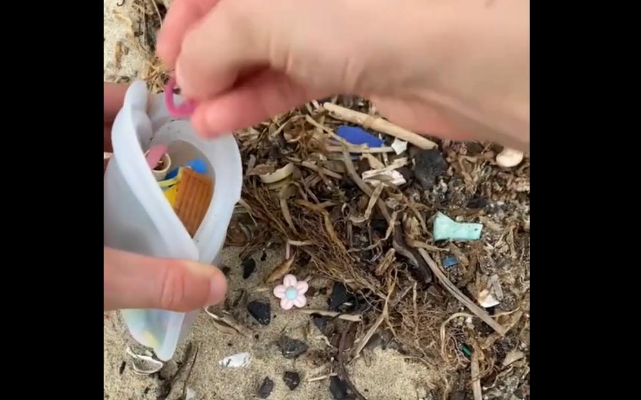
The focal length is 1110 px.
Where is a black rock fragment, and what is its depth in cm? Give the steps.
Location: (429, 167)
Endpoints: (423, 189), (434, 148)
Size in pixels = √((434 − 423)² + (189 − 148)²) = 42 px
True size ≈ 2.8 cm
Depth = focal length × true size ÷ size in pixels = 1110 × 2.8 ÷ 42 = 74.0 cm
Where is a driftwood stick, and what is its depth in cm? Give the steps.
Location: (377, 124)
Endpoints: (322, 105), (436, 146)
Size in pixels = √((436 − 322)² + (146 − 105)²) = 121 px
True size ≈ 8.2 cm
Depth = focal length × true size ÷ size in pixels = 1110 × 8.2 ÷ 121 = 75.2 cm
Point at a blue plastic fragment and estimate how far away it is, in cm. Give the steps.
Location: (358, 136)
Endpoints: (336, 130), (382, 144)
Size in pixels = √((382 − 336)² + (144 − 130)²) = 48 px
True size ≈ 3.3 cm
Depth = focal length × true size ÷ size in pixels = 1110 × 3.3 ÷ 48 = 76.3 cm
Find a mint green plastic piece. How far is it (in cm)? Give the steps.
Location: (455, 229)
Endpoints: (434, 226), (480, 233)
Size in pixels = √((480 − 434)² + (233 − 226)²) = 47 px
True size ≈ 3.1 cm
Depth = focal length × true size ÷ size in pixels = 1110 × 3.1 ÷ 47 = 73.2 cm
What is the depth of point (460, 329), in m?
0.721
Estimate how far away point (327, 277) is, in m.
0.730
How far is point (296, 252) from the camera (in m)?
0.733
